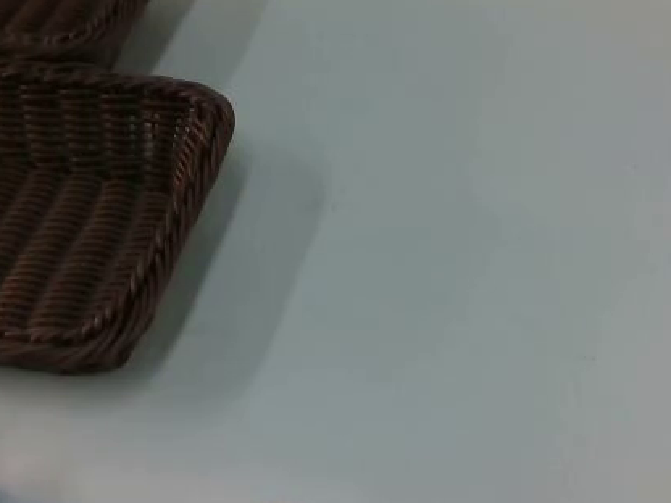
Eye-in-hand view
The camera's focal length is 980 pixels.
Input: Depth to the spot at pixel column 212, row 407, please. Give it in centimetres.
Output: About 47 cm
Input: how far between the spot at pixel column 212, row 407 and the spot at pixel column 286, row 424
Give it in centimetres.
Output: About 4 cm
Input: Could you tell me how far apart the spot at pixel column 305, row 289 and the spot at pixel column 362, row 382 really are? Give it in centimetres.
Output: About 7 cm
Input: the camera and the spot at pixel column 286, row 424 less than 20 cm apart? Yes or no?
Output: No
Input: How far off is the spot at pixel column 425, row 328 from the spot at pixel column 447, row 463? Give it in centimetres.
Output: About 8 cm
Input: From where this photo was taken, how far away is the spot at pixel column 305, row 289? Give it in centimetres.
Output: About 52 cm
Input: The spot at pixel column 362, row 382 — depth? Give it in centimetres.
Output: About 48 cm
